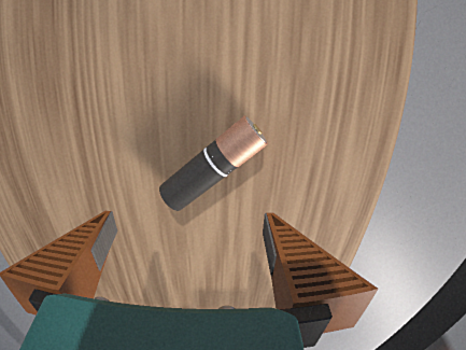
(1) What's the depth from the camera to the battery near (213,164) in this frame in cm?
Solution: Depth: 14.9 cm.
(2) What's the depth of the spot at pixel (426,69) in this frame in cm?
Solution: Depth: 14.5 cm.
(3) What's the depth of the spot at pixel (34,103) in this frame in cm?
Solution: Depth: 14.2 cm.
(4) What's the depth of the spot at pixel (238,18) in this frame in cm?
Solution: Depth: 12.8 cm.
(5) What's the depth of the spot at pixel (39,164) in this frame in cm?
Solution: Depth: 16.6 cm.
